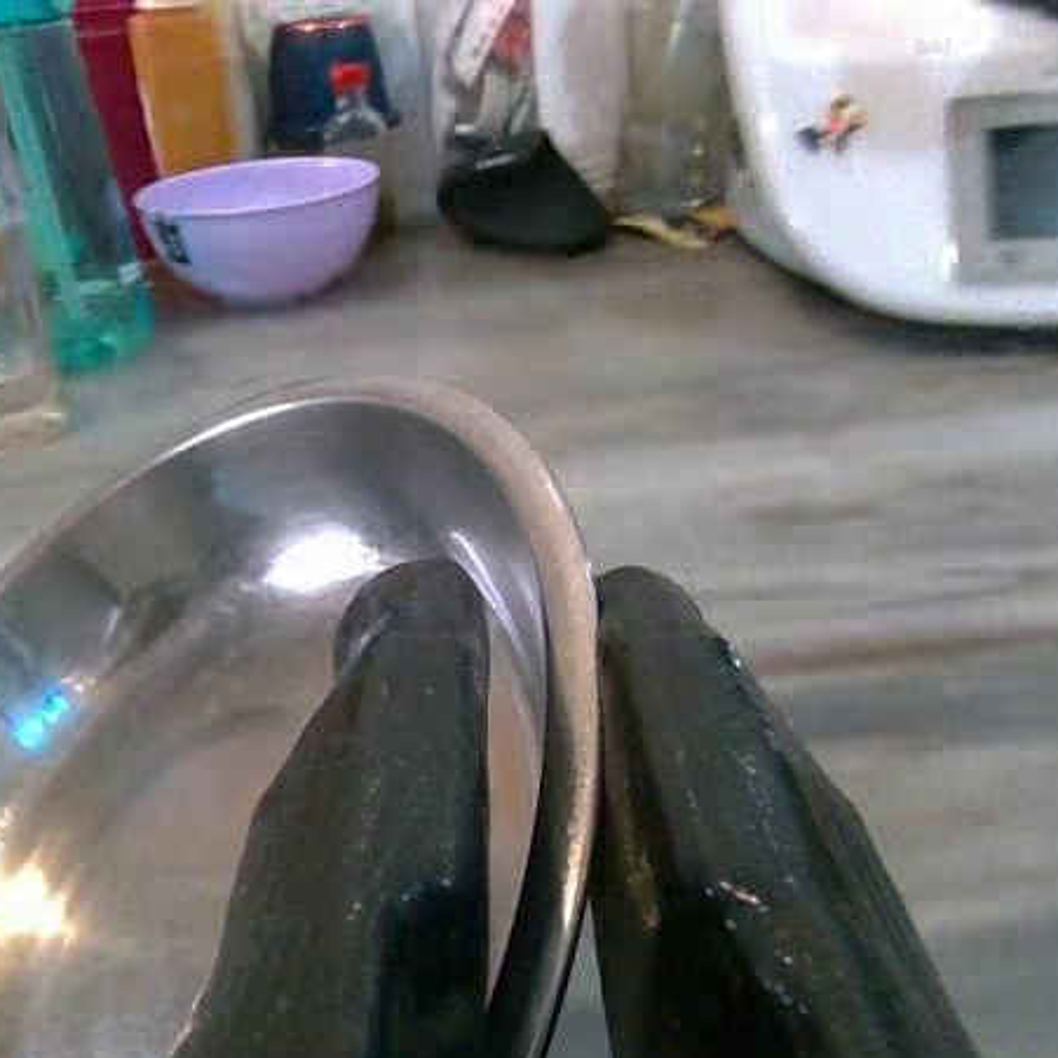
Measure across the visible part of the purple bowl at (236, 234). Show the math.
True span ≈ 12.2 cm
Opposite edges: (153, 244), (374, 219)
Span in pixels = √((374 - 153)² + (244 - 219)²) = 222 px
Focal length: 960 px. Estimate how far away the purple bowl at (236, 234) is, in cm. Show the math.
Depth = focal length × true span / span in pixels = 960 × 12.2 / 222 = 52.8 cm
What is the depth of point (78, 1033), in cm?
14.9
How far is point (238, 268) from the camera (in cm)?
51.6
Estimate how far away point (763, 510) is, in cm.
30.9
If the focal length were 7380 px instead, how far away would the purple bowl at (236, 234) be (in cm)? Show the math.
Depth = focal length × true span / span in pixels = 7380 × 12.2 / 222 = 405.6 cm
